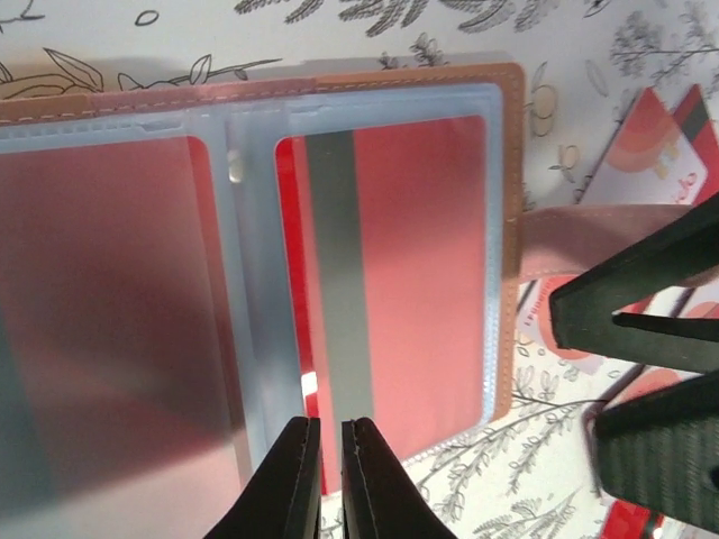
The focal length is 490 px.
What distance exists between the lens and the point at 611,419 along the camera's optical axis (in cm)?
8.4

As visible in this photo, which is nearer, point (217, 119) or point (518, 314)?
point (217, 119)

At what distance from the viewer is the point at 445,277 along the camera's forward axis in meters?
0.12

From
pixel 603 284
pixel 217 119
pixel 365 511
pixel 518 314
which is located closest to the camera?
pixel 365 511

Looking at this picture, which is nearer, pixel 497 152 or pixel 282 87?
pixel 282 87

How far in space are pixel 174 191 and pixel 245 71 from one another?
0.03 metres

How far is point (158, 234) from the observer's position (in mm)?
82

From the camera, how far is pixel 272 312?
0.10 metres

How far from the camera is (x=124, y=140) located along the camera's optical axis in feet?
0.25

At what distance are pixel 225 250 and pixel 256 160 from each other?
0.059ft

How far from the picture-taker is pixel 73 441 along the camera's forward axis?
0.270ft

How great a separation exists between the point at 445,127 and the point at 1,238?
0.09m

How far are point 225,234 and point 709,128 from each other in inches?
7.04

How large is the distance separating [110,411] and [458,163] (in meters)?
0.09

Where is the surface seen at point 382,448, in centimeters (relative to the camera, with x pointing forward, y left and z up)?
(7.8, -0.4, -2.8)

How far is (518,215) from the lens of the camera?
13.6 cm

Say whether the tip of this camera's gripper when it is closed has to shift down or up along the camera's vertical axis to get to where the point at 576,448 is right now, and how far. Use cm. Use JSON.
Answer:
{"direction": "down", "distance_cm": 3.5}

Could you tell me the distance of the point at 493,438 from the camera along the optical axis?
0.17m

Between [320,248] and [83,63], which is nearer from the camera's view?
[83,63]

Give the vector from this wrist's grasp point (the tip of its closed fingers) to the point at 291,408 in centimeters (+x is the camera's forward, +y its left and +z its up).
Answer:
(1.2, 1.0, 0.3)

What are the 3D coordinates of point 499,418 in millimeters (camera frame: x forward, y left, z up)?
(155, -43, -46)

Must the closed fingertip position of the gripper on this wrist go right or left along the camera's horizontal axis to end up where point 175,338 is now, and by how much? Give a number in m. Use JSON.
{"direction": "left", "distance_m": 0.029}

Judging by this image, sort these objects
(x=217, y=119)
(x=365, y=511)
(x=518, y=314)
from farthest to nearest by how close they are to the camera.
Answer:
1. (x=518, y=314)
2. (x=217, y=119)
3. (x=365, y=511)

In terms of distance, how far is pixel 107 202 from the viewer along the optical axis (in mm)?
76

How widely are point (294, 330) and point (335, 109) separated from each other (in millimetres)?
46

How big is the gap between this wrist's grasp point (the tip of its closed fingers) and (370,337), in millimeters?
27

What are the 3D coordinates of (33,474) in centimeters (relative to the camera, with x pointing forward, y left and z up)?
(8.0, 5.7, -3.6)
